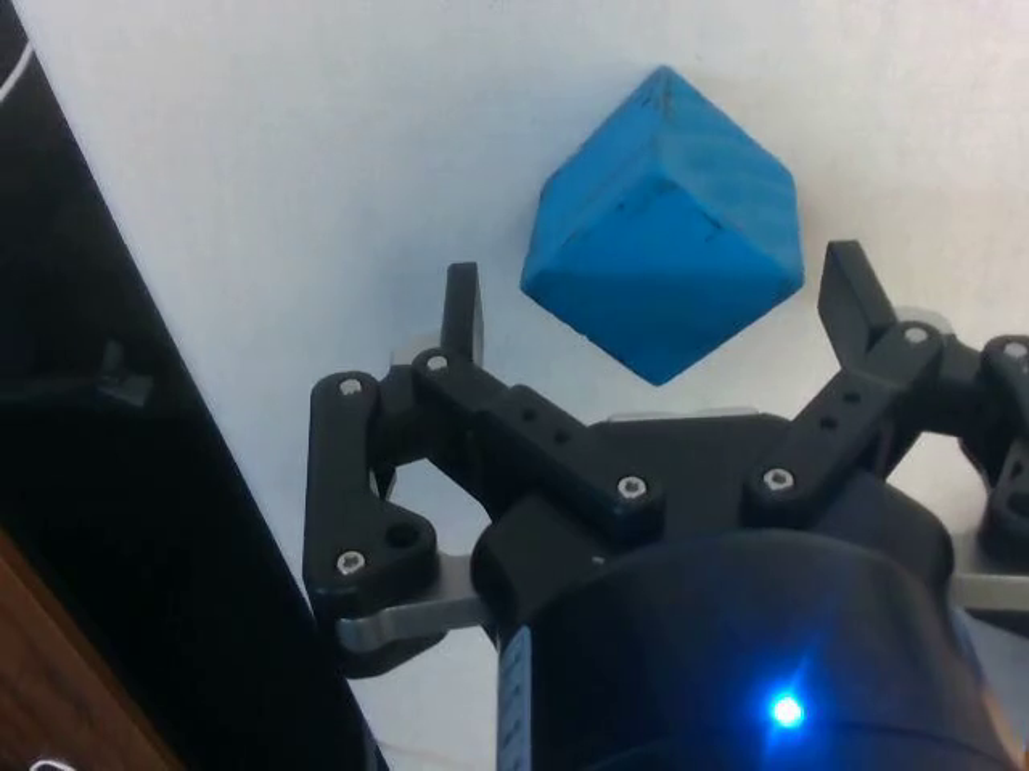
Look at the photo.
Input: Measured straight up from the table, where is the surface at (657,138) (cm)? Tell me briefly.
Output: The surface at (657,138) is 4.9 centimetres above the table.
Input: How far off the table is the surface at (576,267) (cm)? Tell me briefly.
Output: The surface at (576,267) is 6.2 centimetres above the table.
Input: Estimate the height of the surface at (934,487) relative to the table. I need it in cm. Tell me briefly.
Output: Relative to the table, the height of the surface at (934,487) is 0.0 centimetres.
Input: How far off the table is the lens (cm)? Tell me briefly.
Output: The lens's height over the table is 24.3 centimetres.
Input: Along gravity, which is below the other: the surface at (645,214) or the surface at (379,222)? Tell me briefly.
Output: Of the surface at (645,214) and the surface at (379,222), the surface at (379,222) is lower.
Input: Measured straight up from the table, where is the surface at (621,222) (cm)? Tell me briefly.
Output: The surface at (621,222) is 6.3 centimetres above the table.
